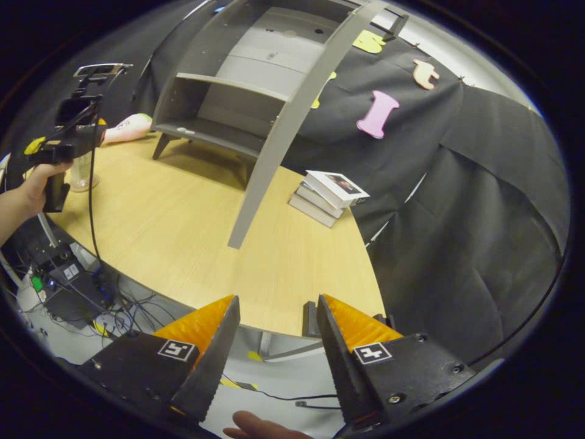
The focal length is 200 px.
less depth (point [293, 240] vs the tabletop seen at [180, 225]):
the tabletop seen at [180, 225]
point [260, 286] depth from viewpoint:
29 centimetres
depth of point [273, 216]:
47 centimetres
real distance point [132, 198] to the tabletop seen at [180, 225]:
13 centimetres
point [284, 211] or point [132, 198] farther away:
point [284, 211]
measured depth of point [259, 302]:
27 centimetres
